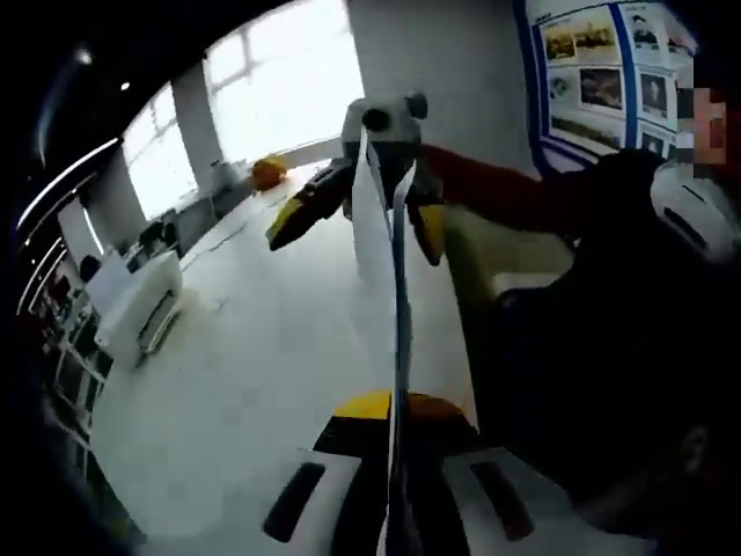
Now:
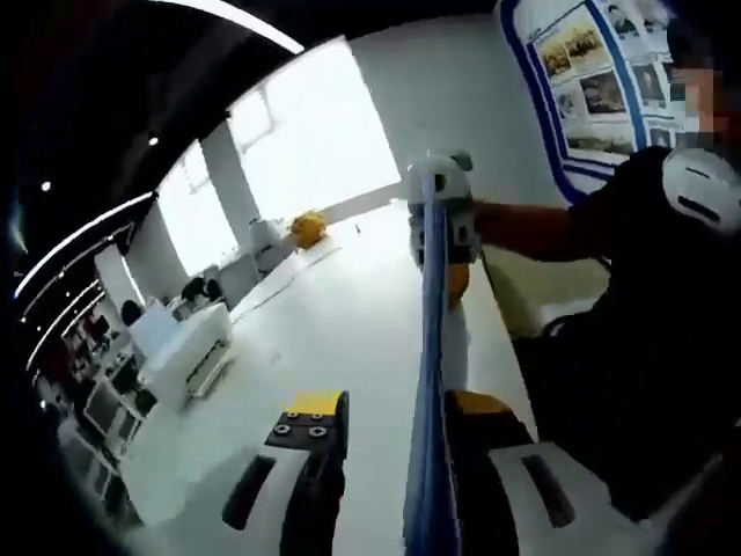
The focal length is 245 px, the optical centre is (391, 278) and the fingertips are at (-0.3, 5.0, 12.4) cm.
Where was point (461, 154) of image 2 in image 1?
[418, 96]
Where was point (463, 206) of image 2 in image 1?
[411, 152]
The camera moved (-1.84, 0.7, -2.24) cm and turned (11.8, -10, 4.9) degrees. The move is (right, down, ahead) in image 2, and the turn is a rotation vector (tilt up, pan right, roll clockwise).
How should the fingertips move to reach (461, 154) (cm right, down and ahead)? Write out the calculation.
Match in image 1: (418, 96)
Lens distortion: too large to triangulate
Depth by eye: about 25.8 cm
Right of the camera: about 8.4 cm
Down from the camera: about -14.8 cm
Offset = (right, down, depth) - fingertips = (8.4, -14.8, 25.8) - (-0.3, 5.0, 12.4) = (8.7, -19.8, 13.4) cm
Between the fingers? no
